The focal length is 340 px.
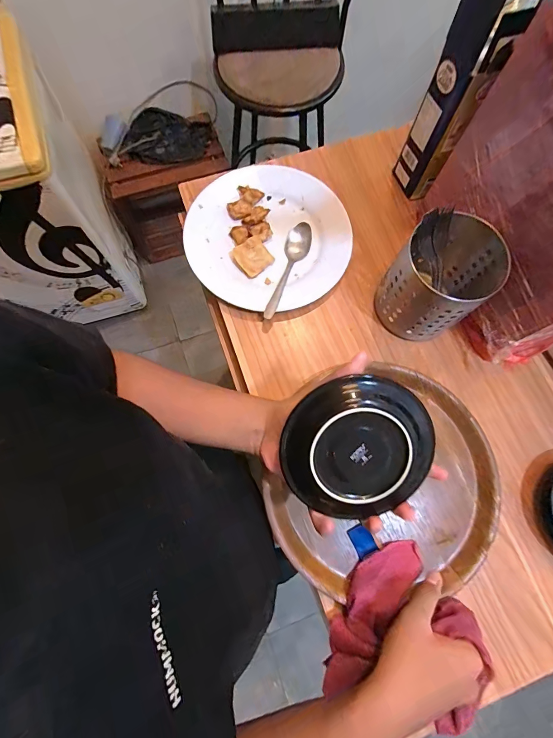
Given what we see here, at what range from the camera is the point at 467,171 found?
17.14 inches

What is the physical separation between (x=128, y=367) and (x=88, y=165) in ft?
4.66

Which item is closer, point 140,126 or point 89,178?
point 140,126

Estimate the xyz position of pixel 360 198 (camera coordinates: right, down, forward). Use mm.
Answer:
(142, -287, 576)

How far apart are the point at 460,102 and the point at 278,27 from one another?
878 mm

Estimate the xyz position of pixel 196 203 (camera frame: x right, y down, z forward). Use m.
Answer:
(-0.124, -0.257, 0.533)

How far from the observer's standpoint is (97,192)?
4.875 ft

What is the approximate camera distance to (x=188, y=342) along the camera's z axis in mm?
1535

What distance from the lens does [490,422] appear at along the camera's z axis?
486 millimetres

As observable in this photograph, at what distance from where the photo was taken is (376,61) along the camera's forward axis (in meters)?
1.34

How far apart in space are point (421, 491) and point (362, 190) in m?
0.48

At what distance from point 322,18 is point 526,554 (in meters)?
1.34

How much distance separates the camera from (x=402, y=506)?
0.33 m

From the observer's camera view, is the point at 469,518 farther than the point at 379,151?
No

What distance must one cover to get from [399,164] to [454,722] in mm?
743

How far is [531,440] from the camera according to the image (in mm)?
506

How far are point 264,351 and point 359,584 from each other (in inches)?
12.46

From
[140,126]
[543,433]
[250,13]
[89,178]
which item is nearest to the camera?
[543,433]

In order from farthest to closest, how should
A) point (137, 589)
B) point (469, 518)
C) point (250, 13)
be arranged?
point (250, 13), point (469, 518), point (137, 589)

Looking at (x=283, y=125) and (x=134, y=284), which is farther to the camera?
(x=134, y=284)

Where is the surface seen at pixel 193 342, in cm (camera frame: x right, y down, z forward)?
(-37.2, -12.0, 153.2)

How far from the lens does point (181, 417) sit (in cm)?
36.8

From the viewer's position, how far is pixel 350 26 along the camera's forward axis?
3.938 feet
